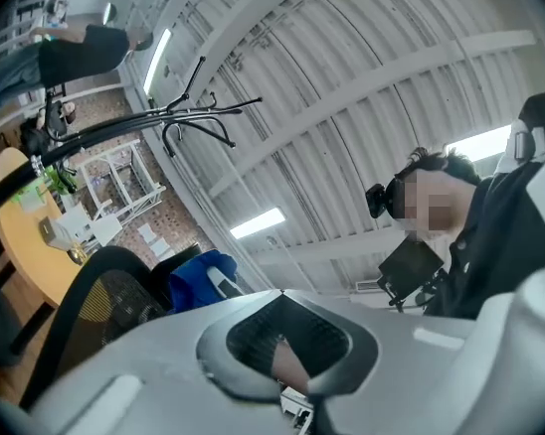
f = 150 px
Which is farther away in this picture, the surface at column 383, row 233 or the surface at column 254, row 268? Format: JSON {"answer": "surface at column 254, row 268"}
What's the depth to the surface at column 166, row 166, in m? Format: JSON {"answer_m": 2.59}
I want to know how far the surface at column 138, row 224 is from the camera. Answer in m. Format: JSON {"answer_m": 2.07}
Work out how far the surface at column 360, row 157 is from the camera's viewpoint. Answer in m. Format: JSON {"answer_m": 1.45}
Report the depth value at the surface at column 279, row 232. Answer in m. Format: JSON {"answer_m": 2.70}
